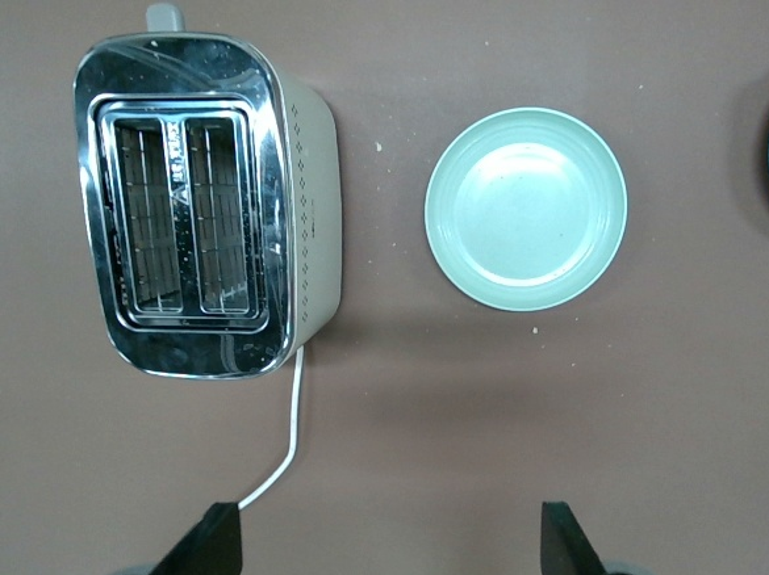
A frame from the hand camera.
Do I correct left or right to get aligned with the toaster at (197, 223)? Left
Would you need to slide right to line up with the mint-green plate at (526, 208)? Yes
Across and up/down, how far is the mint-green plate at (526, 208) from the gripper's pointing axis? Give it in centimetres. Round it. 11 cm to the right, 15 cm up
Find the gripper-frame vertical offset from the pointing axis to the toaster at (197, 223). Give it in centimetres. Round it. 11 cm up
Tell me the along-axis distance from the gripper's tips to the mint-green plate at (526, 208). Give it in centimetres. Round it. 37 cm
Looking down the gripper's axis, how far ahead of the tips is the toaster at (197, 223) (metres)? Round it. 0.22 m
